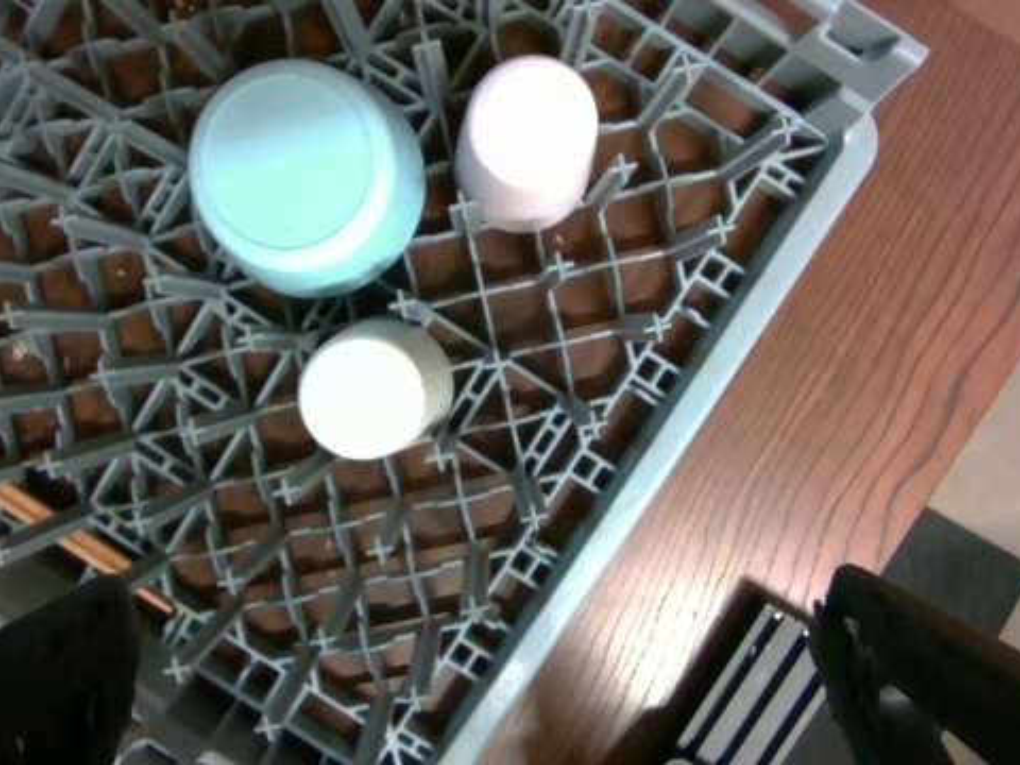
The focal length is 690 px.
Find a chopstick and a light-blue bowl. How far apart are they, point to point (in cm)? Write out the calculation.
Chopstick: at (26, 508), depth ~ 41.3 cm
Light-blue bowl: at (304, 149), depth ~ 31.8 cm
Offset across the image ~ 26.5 cm
Depth offset = 41.3 - 31.8 = 9.5 cm
Distance = sqrt(offset across the image**2 + depth offset**2) = sqrt(26.5**2 + 9.5**2) = 28.2 cm
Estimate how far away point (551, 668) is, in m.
0.429
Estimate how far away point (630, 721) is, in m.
0.430
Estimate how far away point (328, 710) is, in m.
0.428
